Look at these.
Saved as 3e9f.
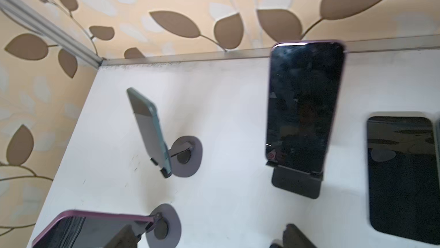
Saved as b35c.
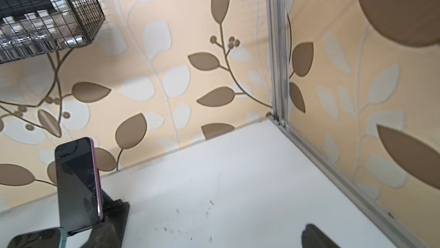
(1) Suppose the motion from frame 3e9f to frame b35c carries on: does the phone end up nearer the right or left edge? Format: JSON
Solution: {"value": "left"}
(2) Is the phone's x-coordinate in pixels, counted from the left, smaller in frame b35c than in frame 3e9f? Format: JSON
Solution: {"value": "yes"}
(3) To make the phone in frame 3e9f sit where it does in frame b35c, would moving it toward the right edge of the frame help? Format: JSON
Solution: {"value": "no"}
